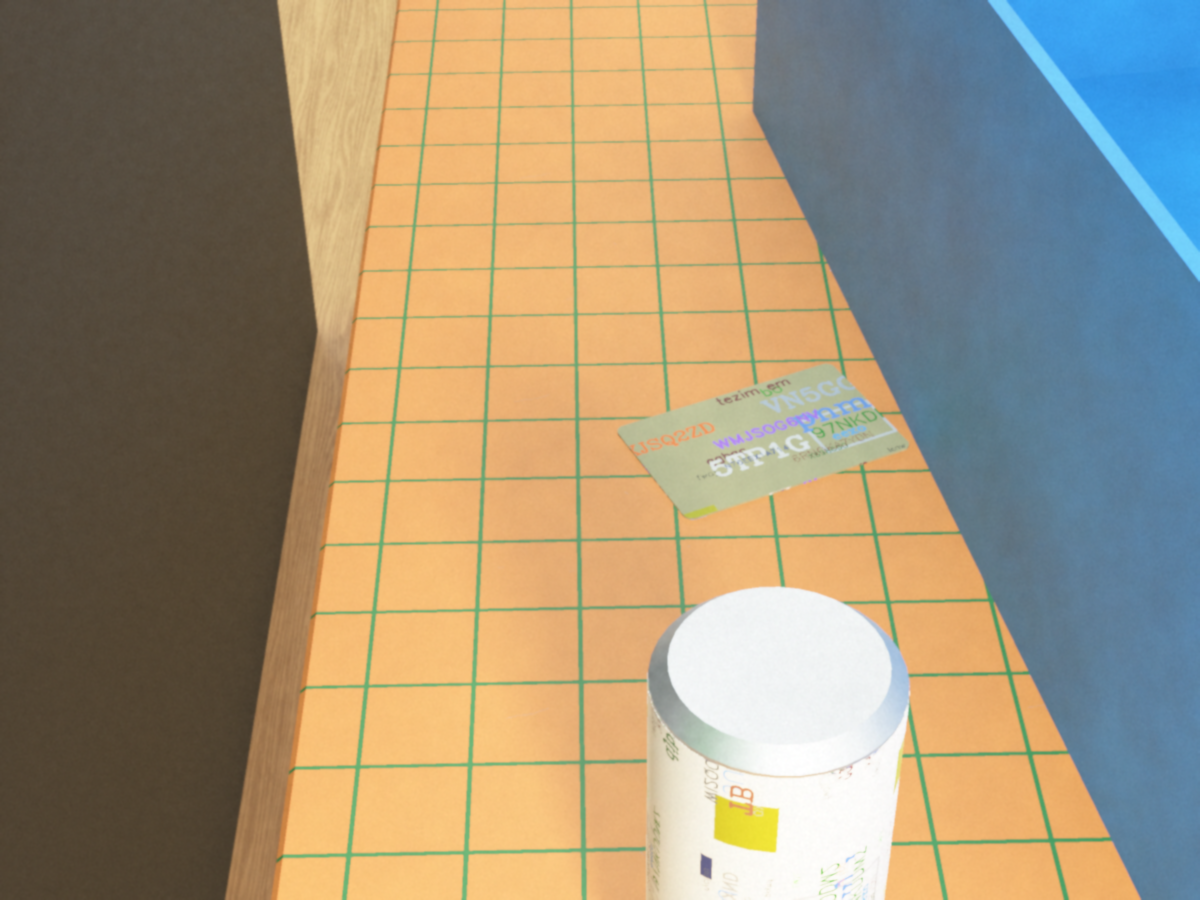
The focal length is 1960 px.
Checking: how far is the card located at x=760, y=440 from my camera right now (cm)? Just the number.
66.6
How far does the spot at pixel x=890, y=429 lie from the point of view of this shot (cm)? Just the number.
67.0
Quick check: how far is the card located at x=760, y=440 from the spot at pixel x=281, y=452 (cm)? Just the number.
94.2
